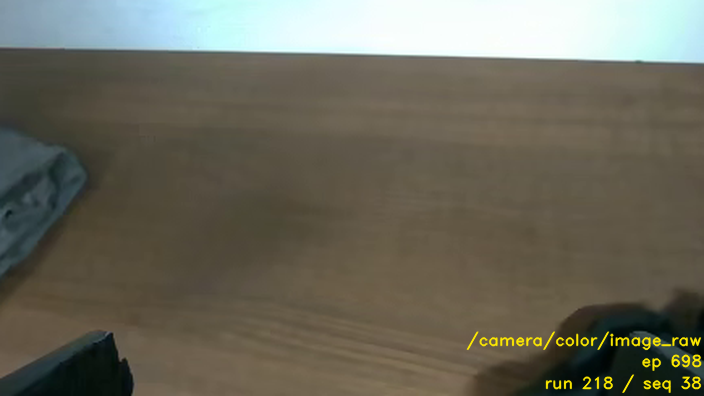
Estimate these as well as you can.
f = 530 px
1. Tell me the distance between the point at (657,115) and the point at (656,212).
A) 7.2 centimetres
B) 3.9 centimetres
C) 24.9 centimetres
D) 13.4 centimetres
D
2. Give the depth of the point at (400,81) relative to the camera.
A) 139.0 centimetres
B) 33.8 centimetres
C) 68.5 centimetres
C
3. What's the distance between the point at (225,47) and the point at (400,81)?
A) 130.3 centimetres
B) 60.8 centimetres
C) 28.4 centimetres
C
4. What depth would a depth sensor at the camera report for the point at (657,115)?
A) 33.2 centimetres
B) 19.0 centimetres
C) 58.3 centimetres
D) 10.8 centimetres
C
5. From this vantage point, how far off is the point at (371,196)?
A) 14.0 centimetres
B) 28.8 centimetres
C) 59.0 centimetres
C
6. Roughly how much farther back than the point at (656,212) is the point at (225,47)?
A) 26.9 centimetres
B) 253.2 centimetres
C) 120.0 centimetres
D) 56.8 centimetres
A
